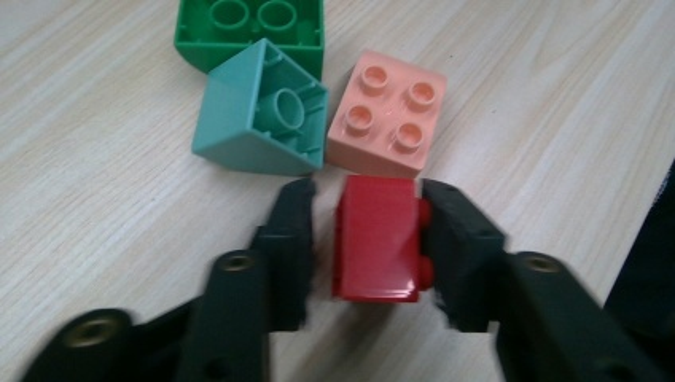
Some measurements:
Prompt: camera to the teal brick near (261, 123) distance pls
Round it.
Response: Roughly 10 cm from the viewpoint.

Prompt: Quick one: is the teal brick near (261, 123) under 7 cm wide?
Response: yes

